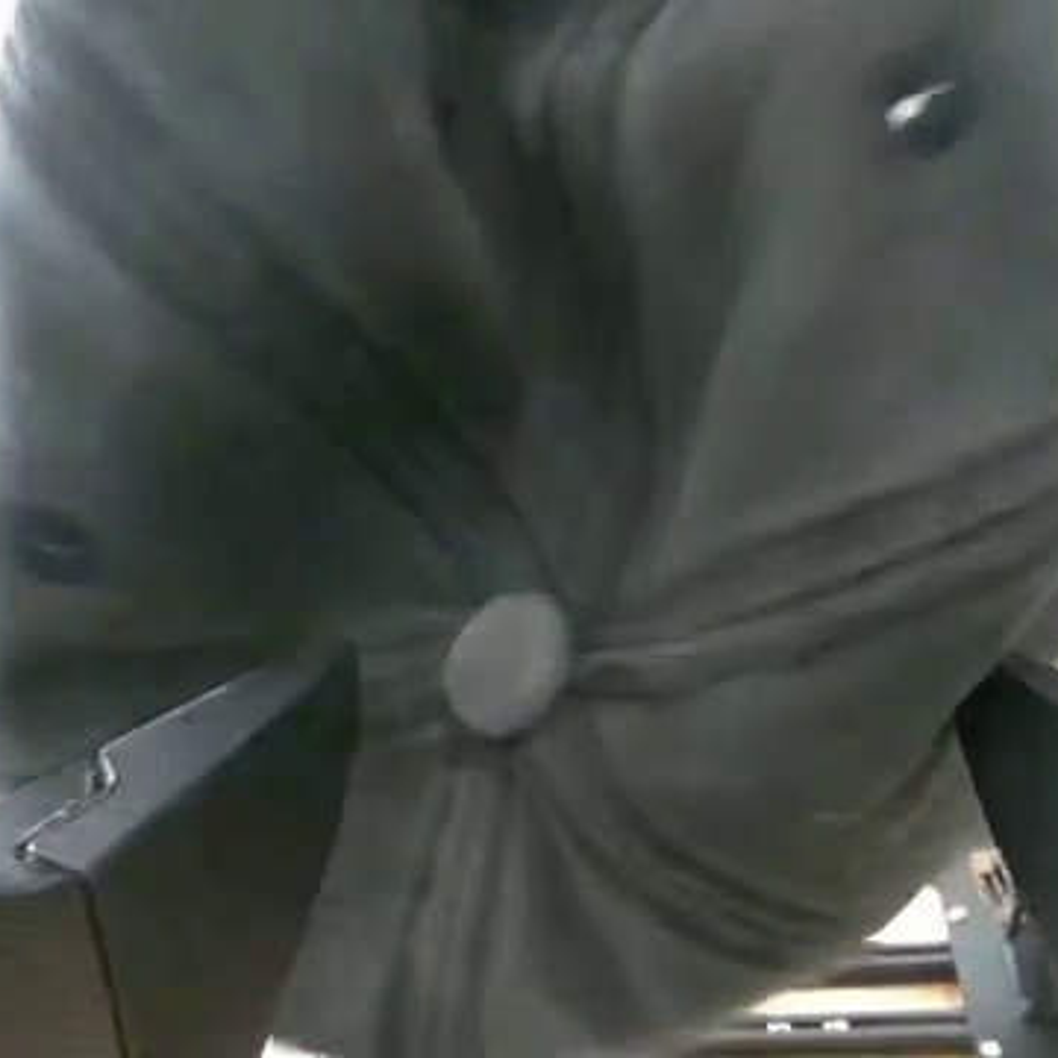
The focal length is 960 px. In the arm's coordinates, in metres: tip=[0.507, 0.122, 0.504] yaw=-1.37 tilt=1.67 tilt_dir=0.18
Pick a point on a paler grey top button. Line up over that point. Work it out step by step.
Paler grey top button: at (498, 662)
Where the gripper would land: (672, 703)
Gap right in the picture ≈ -0.018 m
Gap up in the picture ≈ -0.004 m
Picture right, in the arm's axes = (cos(yaw), sin(yaw)) = (cos(-1.37), sin(-1.37)) = (0.199, -0.980)
Picture up, in the arm's axes = (-sin(yaw), cos(yaw)) = (0.980, 0.199)
Move = gap right · picture right + gap up · picture up = -0.018 · (0.199, -0.980) + (-0.004) · (0.980, 0.199) = (-0.008, 0.017) m
Goal = tip + move = (0.507, 0.122) + (-0.008, 0.017) = (0.499, 0.139) m
Length of the move = √((-0.008)² + 0.017²) = 0.019 m
Lined up already (within 0.02 m)? 0.019 < 0.02, so yes
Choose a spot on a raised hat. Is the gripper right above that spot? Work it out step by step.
Raised hat: at (580, 530)
Where the gripper would land: (672, 703)
Gap right in the picture ≈ -0.006 m
Gap up in the picture ≈ -0.001 m
Picture right, in the arm's axes = (cos(yaw), sin(yaw)) = (cos(-1.37), sin(-1.37)) = (0.199, -0.980)
Picture up, in the arm's axes = (-sin(yaw), cos(yaw)) = (0.980, 0.199)
Move = gap right · picture right + gap up · picture up = -0.006 · (0.199, -0.980) + (-0.001) · (0.980, 0.199) = (-0.002, 0.006) m
Goal = tip + move = (0.507, 0.122) + (-0.002, 0.006) = (0.505, 0.128) m
Length of the move = √((-0.002)² + 0.006²) = 0.006 m
Lined up (within 0.02 m)? 0.006 < 0.02, so yes
